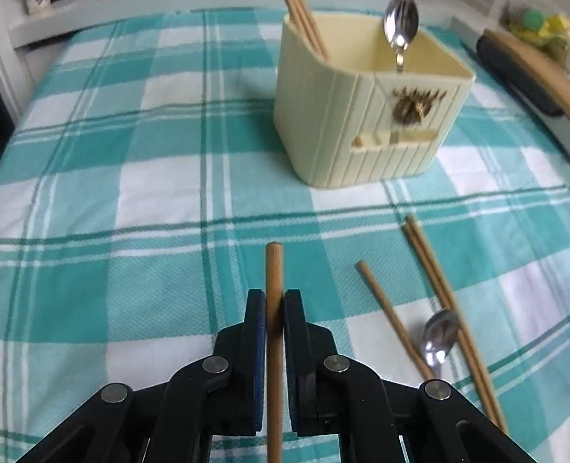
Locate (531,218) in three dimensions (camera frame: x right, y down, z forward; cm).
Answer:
(30.4, -1.2, 32.1)

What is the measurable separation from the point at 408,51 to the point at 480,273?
0.789 feet

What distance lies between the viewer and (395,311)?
24.2 centimetres

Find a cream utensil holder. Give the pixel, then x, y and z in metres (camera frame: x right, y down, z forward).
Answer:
(359, 114), at (0.057, -0.088, 0.232)

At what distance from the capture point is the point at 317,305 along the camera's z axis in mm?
240

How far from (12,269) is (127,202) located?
0.128 metres

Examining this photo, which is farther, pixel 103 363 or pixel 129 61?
pixel 129 61

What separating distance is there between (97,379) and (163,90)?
336 mm

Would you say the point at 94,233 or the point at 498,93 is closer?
the point at 94,233

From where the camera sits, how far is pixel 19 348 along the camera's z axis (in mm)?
181

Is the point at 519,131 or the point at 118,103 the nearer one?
the point at 118,103

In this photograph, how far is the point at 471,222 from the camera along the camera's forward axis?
0.304 meters

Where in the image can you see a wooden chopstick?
(273, 274)

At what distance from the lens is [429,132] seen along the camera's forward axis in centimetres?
27.4

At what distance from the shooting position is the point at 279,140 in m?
0.333

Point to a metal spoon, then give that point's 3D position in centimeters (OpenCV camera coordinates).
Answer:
[438, 338], at (11.1, 7.8, 21.0)

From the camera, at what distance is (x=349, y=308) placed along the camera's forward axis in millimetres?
241

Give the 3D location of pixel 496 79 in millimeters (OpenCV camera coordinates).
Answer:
(456, -316, 537)

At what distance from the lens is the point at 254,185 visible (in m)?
0.296

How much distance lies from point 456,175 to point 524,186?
12.3cm
